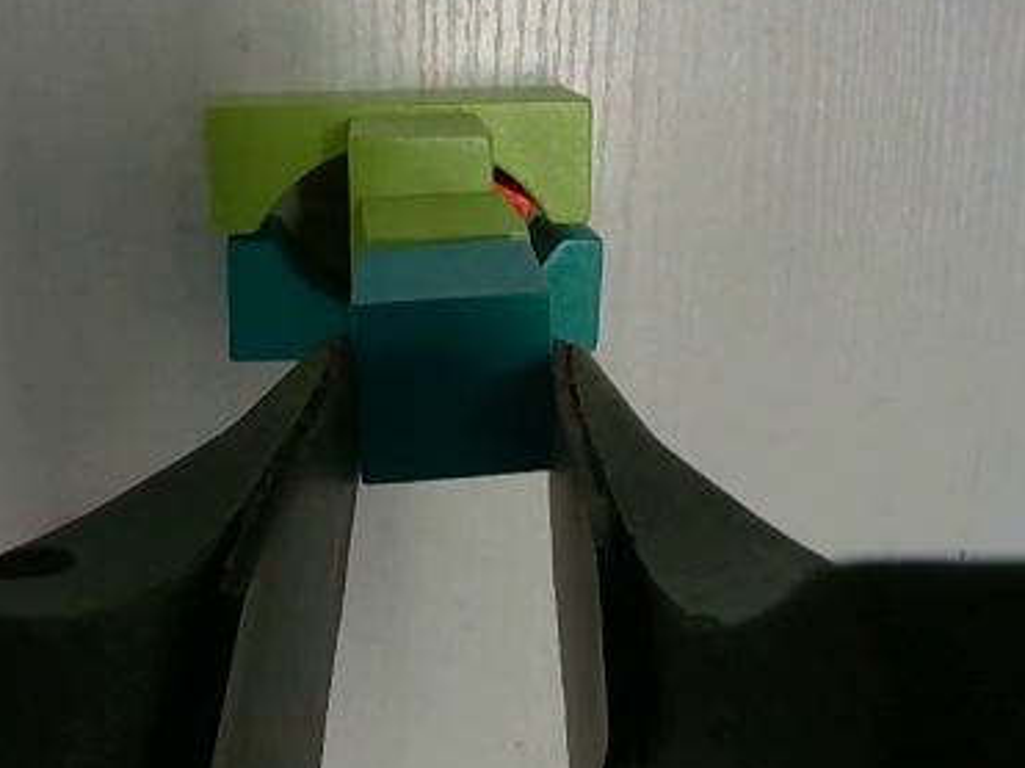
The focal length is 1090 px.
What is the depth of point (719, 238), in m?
0.252
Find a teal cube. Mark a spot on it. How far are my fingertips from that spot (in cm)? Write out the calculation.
Where the fingertips would meet: at (457, 366), depth ~ 14.9 cm
Teal cube: at (451, 319), depth ~ 13.8 cm
Forward = object depth - fingertip depth = 13.8 - 14.9 = -1.1 cm
Right of the fingertips ~ 0.0 cm
Down from the fingertips ~ -0.7 cm
Total distance = sqrt(forward**2 + right**2 + down**2) = sqrt((-1.1)**2 + 0.0**2 + (-0.7)**2) = 1.3 cm
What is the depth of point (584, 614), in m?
0.088
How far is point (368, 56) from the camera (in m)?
0.229
